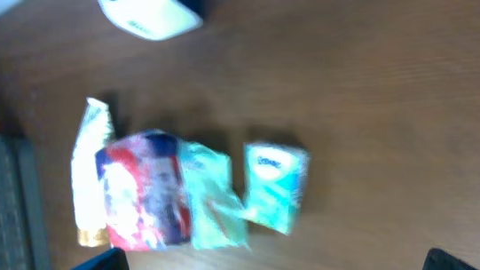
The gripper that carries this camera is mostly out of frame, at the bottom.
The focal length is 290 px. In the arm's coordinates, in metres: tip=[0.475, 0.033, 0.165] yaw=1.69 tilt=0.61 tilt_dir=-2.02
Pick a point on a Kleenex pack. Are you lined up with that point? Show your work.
Kleenex pack: at (277, 162)
Where the gripper would land, going straight down: (376, 180)
Offset right in the picture ≈ -0.078 m
Offset up in the picture ≈ 0.013 m
Picture right, in the arm's axes = (cos(yaw), sin(yaw)) = (cos(1.69), sin(1.69)) = (-0.119, 0.993)
Picture up, in the arm's axes = (-sin(yaw), cos(yaw)) = (-0.993, -0.119)
Move = offset right × picture right + offset up × picture up = -0.078 × (-0.119, 0.993) + 0.013 × (-0.993, -0.119) = (-0.004, -0.079) m
New position = tip + move = (0.475, 0.033) + (-0.004, -0.079) = (0.471, -0.046) m
Distance to move = √((-0.004)² + (-0.079)²) = 0.079 m
Lined up (within 0.02 m)? 0.079 ≥ 0.02, so no
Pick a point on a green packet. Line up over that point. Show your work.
Green packet: at (219, 227)
Where the gripper would land, going straight down: (376, 180)
Offset right in the picture ≈ -0.145 m
Offset up in the picture ≈ -0.058 m
Picture right, in the arm's axes = (cos(yaw), sin(yaw)) = (cos(1.69), sin(1.69)) = (-0.119, 0.993)
Picture up, in the arm's axes = (-sin(yaw), cos(yaw)) = (-0.993, -0.119)
Move = offset right × picture right + offset up × picture up = -0.145 × (-0.119, 0.993) + (-0.058) × (-0.993, -0.119) = (0.075, -0.137) m
New position = tip + move = (0.475, 0.033) + (0.075, -0.137) = (0.550, -0.104) m
Distance to move = √(0.075² + (-0.137)²) = 0.156 m
Already lined up (within 0.02 m)? 0.156 ≥ 0.02, so no
